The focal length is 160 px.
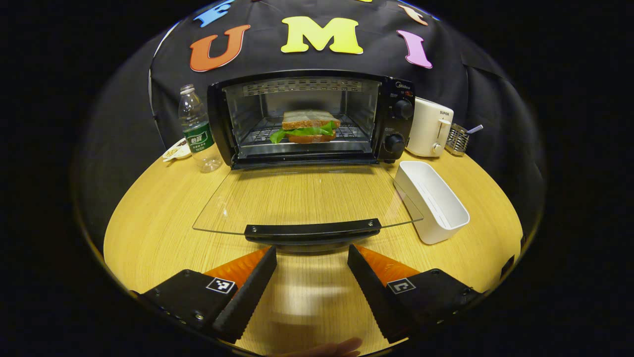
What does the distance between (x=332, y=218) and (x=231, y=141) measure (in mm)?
213

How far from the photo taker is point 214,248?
0.149 metres

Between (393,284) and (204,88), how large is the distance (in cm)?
80.7

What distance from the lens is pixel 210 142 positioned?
0.823 feet

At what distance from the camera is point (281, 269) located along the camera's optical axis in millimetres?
138

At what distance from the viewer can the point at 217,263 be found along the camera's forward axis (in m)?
0.133

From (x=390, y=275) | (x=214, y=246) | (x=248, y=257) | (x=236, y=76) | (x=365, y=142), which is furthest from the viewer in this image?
(x=236, y=76)

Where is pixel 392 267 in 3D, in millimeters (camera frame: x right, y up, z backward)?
(58, -73, -92)

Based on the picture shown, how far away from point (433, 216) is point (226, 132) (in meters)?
0.318

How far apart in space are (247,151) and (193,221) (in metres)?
0.165

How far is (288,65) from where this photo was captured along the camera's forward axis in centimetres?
43.6

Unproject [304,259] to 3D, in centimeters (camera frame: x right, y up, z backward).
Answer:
(-1.1, -9.3, -14.9)

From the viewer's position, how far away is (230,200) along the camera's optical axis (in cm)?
21.7

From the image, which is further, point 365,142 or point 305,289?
point 365,142

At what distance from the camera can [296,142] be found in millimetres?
248

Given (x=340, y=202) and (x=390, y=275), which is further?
(x=340, y=202)

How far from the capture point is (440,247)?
0.141 metres

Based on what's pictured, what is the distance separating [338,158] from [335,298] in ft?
0.737

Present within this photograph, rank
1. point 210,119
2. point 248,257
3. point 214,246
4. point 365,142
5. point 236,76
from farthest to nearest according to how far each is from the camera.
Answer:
point 236,76
point 365,142
point 210,119
point 214,246
point 248,257

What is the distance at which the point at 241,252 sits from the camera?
0.151m

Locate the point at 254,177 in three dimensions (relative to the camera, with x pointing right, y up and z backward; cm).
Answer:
(-10.4, 1.0, -26.0)

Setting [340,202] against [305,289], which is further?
[340,202]

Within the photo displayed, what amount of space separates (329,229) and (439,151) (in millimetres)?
333
